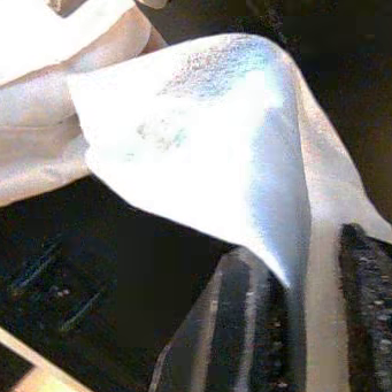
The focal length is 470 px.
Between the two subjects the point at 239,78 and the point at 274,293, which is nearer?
the point at 274,293

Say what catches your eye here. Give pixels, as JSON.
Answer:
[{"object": "sheet", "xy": [230, 161]}]

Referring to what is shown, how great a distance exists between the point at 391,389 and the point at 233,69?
3.74 inches

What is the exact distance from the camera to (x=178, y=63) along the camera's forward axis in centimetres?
15.0

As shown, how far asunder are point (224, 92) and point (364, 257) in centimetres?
6.4

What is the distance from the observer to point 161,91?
14.3cm

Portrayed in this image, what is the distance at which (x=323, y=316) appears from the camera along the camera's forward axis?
0.09 m

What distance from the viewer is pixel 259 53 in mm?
130

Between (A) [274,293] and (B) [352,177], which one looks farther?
(B) [352,177]

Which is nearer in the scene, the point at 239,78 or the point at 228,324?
the point at 228,324

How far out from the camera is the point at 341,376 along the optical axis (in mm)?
86

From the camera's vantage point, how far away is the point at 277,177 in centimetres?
9.3

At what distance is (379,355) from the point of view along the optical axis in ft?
0.20

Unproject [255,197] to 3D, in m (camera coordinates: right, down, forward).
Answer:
(0.011, 0.000, 0.088)

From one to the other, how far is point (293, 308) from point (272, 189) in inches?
0.98

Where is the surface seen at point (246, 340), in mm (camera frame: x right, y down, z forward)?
(7, 21, 66)

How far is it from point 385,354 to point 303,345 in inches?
0.71

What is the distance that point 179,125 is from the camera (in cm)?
12.6
